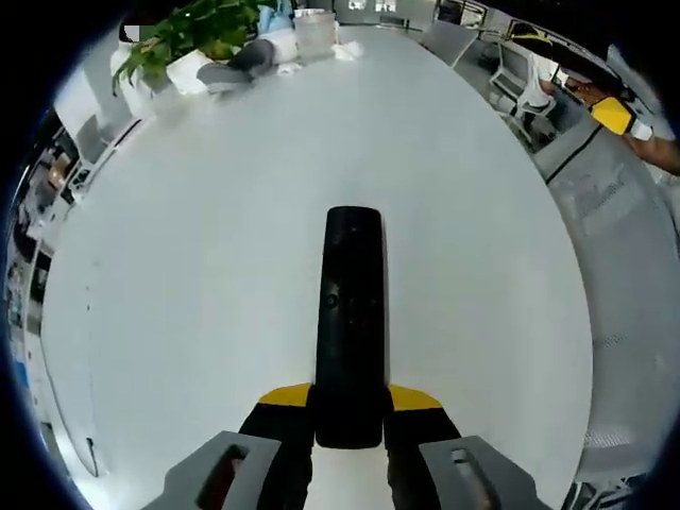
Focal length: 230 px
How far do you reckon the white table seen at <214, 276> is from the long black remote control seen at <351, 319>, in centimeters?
Roughly 10.9 cm
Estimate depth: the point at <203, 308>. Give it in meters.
Roughly 0.137 m
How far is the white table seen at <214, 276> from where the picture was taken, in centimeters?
Roughly 14.5 cm
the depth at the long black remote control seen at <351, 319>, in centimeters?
Roughly 11.5 cm
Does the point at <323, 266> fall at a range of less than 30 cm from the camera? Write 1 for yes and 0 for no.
1
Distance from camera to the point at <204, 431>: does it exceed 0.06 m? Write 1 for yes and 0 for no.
1
